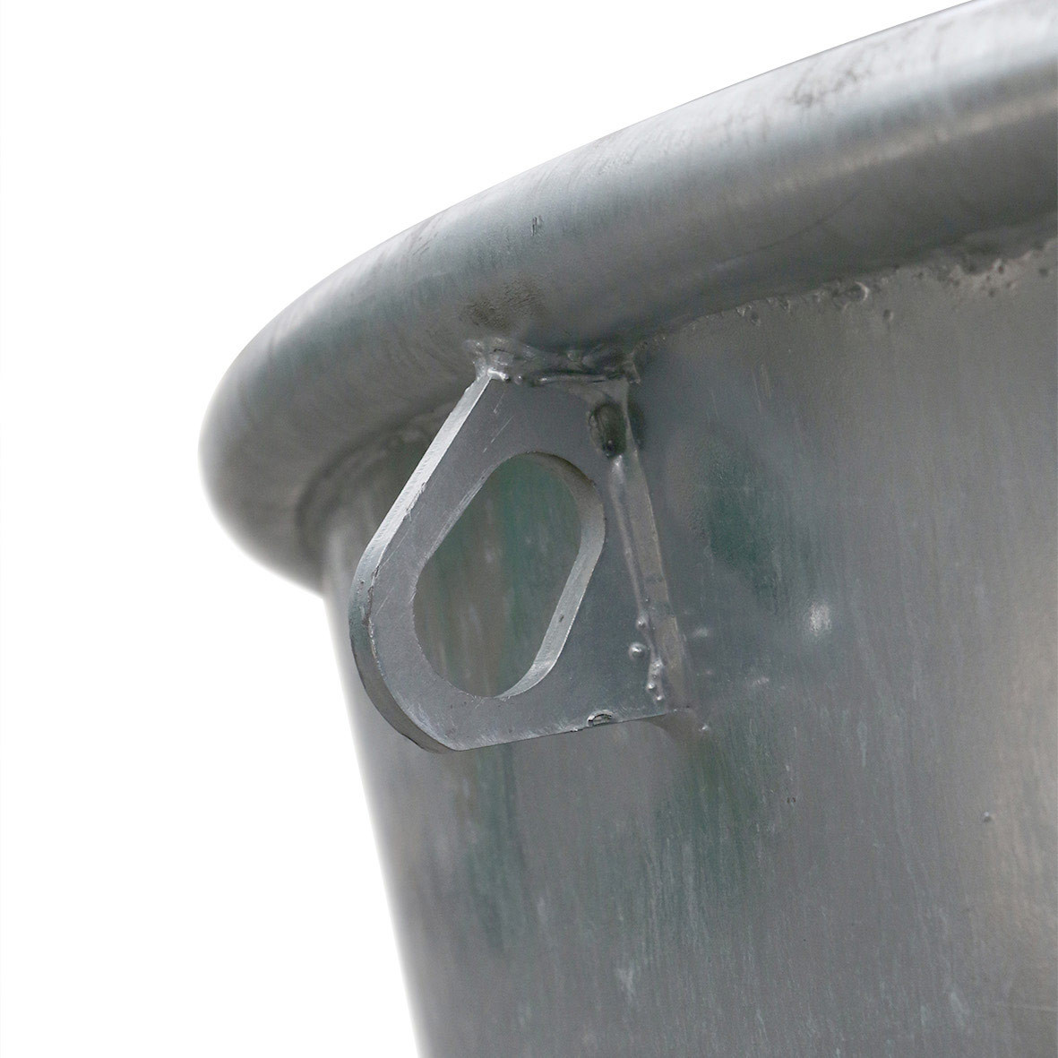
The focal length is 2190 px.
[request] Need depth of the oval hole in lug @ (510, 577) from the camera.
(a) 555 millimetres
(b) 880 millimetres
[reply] (a) 555 millimetres
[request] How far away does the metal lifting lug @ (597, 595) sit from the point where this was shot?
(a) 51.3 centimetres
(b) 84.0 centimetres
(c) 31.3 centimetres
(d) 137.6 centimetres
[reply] (a) 51.3 centimetres
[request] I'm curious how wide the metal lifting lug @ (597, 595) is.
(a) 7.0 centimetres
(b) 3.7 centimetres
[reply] (a) 7.0 centimetres
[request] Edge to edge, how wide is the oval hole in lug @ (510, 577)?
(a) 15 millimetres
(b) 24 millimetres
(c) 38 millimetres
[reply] (c) 38 millimetres
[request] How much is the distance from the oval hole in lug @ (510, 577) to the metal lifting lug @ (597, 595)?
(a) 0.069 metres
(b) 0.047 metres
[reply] (b) 0.047 metres
